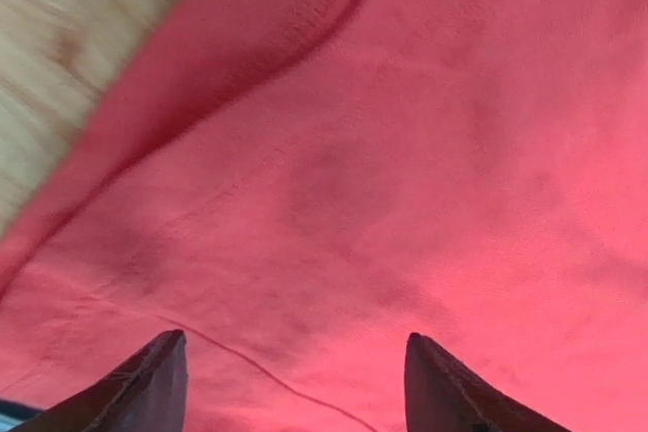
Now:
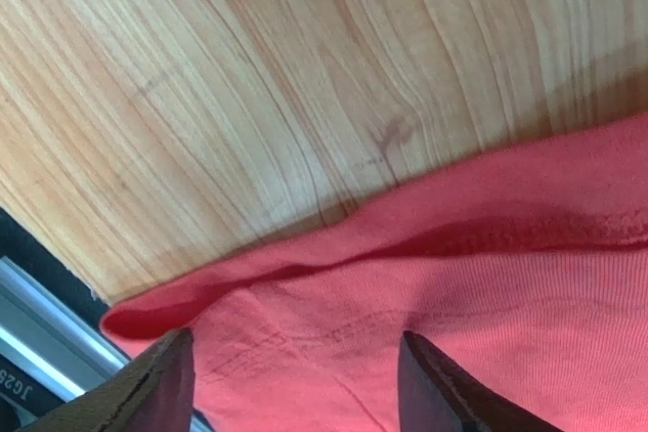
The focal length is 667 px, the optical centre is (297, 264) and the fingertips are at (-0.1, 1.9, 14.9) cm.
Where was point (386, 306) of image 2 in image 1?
[159, 219]
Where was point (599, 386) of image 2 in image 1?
[383, 218]
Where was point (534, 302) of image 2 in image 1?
[272, 153]
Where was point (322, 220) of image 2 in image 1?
[58, 159]
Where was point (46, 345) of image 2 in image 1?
out of view
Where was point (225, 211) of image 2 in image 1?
out of view
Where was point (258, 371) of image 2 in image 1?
[90, 342]
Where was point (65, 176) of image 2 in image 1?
out of view
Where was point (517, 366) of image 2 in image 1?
[304, 228]
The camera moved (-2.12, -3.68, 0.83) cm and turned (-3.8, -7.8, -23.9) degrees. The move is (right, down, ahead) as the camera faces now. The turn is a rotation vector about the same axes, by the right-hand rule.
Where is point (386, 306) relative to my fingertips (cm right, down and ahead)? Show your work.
Match in image 1: (159, 219)
Lens distortion: small
Corrected for the turn = (159, 219) rotated by (3.8, 7.8, 23.9) degrees = (287, 143)
Shift in y = 143 − 306 = -163 px
Pixels from centre = 143 − 264 = -121 px
Depth = (focal length × move down − pixels from centre × move ahead) / shift = (667 × (-3.68) − (-121) × 0.83) / (-163) = (-2454.56 − (-100.43)) / (-163) = -2354.13 / (-163) = 14.4 cm
Right of the camera = (x − centre x) × depth / focal length = (386 − 297) × 14.4 / 667 = 1.9 cm
Down from the camera = (y − centre y) × depth / focal length = (306 − 264) × 14.4 / 667 = 0.9 cm
Offset = (right, down, depth) − fingertips = (1.9, 0.9, 14.4) − (-0.1, 1.9, 14.9) = (2.0, -1.0, -0.5) cm
Between the fingers? maybe
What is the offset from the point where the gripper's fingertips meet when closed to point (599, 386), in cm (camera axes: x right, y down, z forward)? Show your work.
Match in image 1: (383, 218)
Lens distortion: small
Corrected for the turn = (383, 218) rotated by (3.8, 7.8, 23.9) degrees = (497, 232)
Shift in y = 232 − 386 = -154 px
Pixels from centre = 232 − 264 = -32 px
Depth = (focal length × move down − pixels from centre × move ahead) / shift = (667 × (-3.68) − (-32) × 0.83) / (-154) = (-2454.56 − (-26.56)) / (-154) = -2428 / (-154) = 15.8 cm
Right of the camera = (x − centre x) × depth / focal length = (599 − 297) × 15.8 / 667 = 7.2 cm
Down from the camera = (y − centre y) × depth / focal length = (386 − 264) × 15.8 / 667 = 2.9 cm
Offset = (right, down, depth) − fingertips = (7.2, 2.9, 15.8) − (-0.1, 1.9, 14.9) = (7.3, 1.0, 0.9) cm
Between the fingers? no
